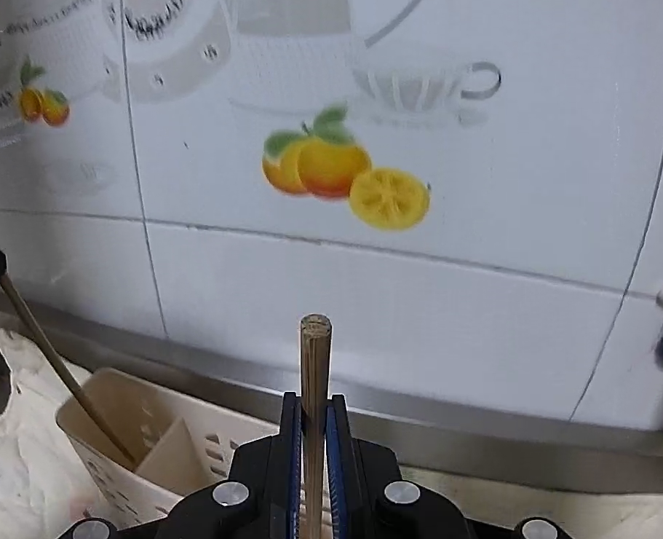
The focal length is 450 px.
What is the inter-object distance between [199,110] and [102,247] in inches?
6.06

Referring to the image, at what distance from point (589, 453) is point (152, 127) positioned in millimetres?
379

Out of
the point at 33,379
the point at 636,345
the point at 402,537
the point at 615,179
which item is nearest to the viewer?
the point at 402,537

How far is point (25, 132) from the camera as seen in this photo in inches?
11.84

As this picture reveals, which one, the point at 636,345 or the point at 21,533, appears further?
the point at 21,533

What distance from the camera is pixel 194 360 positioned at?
34.0 centimetres

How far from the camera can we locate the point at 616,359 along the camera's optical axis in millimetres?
253

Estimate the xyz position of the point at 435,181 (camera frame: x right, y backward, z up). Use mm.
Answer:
(57, -240, 49)

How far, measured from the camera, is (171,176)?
0.935 feet

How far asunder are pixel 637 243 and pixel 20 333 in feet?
1.743

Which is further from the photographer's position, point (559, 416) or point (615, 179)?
point (559, 416)

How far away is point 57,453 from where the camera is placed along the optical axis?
35.0 cm

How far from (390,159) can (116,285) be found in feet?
0.824

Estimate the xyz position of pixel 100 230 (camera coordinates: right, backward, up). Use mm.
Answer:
(-185, -326, 33)

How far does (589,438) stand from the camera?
269 millimetres

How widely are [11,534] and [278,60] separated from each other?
0.432 metres

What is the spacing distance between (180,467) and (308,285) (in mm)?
152

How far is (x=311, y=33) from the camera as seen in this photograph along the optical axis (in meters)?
0.219

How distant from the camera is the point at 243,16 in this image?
0.222 metres

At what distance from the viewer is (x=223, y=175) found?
274 millimetres

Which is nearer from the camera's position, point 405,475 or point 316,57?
point 316,57

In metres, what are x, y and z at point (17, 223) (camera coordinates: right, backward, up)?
(-0.301, -0.355, 0.049)

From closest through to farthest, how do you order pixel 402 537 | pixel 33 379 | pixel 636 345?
pixel 402 537
pixel 636 345
pixel 33 379
